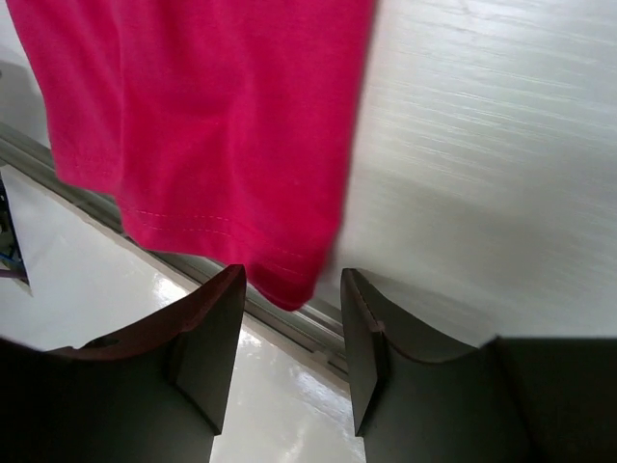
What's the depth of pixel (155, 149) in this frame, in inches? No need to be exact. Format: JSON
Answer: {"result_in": 6}
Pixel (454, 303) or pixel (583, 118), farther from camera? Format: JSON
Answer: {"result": "pixel (454, 303)"}
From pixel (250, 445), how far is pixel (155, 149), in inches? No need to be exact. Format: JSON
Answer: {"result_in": 7}
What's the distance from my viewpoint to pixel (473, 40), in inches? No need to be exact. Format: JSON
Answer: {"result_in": 4}
